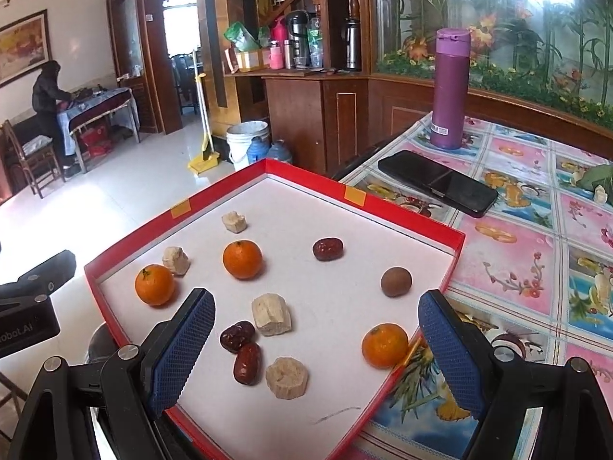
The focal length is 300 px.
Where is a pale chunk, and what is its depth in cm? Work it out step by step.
Pixel: (271, 314)
Endpoints: (253, 318), (289, 310)
Size in the image = √((289 − 253)² + (318 − 310)²) = 37 px
Real size ≈ 2.6 cm
Distance = focal length × real size / size in the image = 300 × 2.6 / 37 = 21.1 cm
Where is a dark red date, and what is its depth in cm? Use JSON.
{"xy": [247, 362], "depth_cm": 17.2}
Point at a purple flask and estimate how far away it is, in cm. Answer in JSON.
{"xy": [453, 43], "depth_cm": 39.6}
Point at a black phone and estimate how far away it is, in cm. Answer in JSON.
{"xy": [450, 186], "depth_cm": 36.3}
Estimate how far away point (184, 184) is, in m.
2.128
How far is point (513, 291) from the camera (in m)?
0.226
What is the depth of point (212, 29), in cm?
181.3
